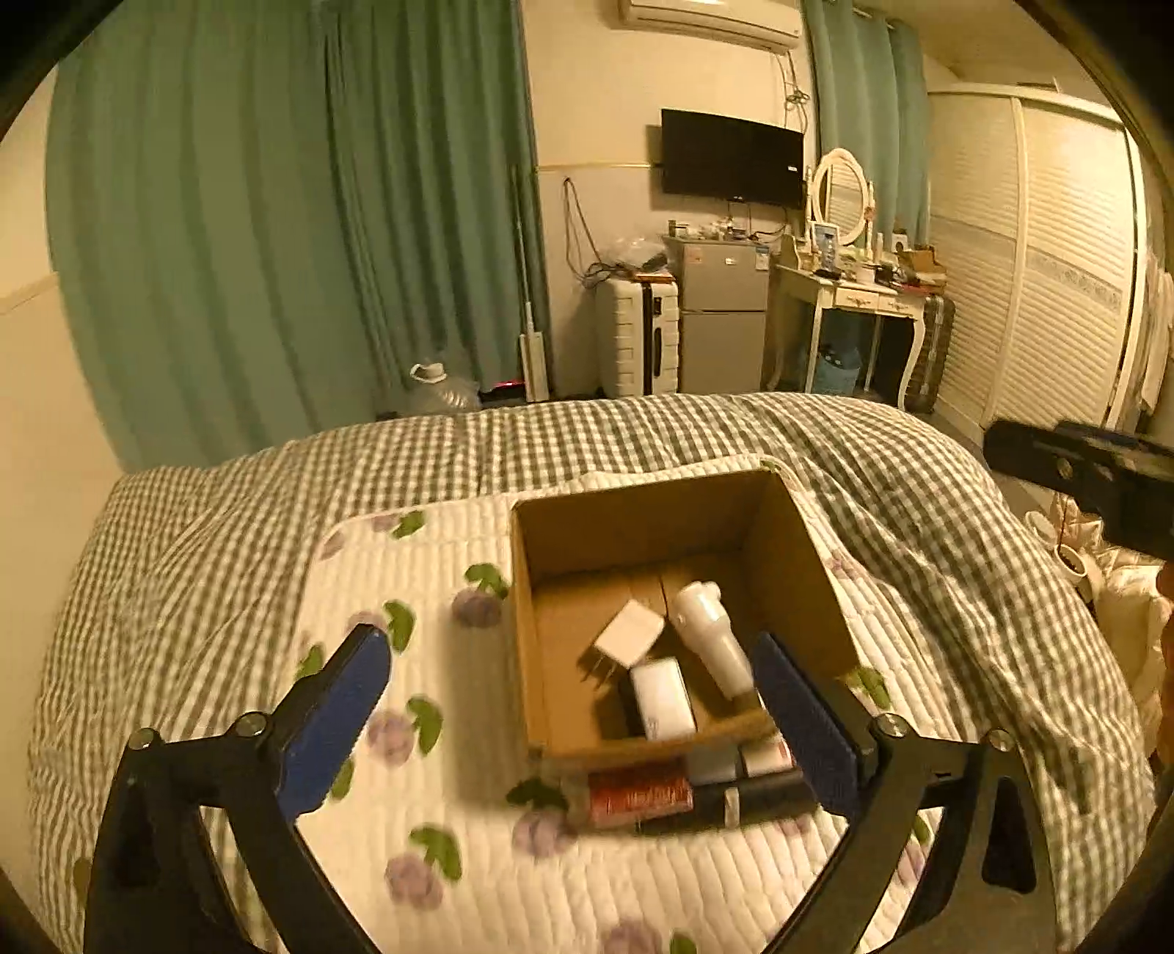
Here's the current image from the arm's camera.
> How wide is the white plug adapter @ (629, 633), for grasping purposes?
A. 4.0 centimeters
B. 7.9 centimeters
A. 4.0 centimeters
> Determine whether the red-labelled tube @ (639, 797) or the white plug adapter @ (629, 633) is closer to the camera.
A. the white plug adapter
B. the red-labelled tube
B. the red-labelled tube
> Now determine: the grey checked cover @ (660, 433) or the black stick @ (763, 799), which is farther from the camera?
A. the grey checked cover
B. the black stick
A. the grey checked cover
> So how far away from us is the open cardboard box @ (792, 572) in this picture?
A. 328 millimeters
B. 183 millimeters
A. 328 millimeters
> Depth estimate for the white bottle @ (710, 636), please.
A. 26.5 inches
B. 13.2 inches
B. 13.2 inches
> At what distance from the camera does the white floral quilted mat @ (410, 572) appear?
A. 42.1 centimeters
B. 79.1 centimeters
A. 42.1 centimeters
